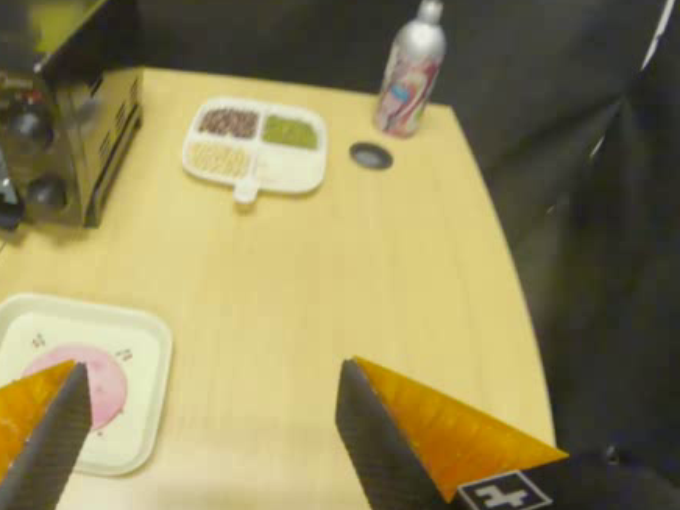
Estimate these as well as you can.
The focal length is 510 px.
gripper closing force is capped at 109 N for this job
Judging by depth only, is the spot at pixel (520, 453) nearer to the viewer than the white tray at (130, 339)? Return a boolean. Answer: true
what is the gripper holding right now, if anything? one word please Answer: nothing
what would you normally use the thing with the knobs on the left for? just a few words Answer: heating or toasting food
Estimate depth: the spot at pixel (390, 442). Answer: 11.5 cm
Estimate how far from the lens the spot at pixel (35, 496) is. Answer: 8.5 cm
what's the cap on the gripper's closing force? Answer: the gripper's closing force is capped at 109 N.
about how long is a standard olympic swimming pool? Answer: an olympic swimming pool is 50 metres long.
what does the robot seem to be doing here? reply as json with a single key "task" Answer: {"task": "working at a tabletop, possibly with the food-like items in the dishes"}
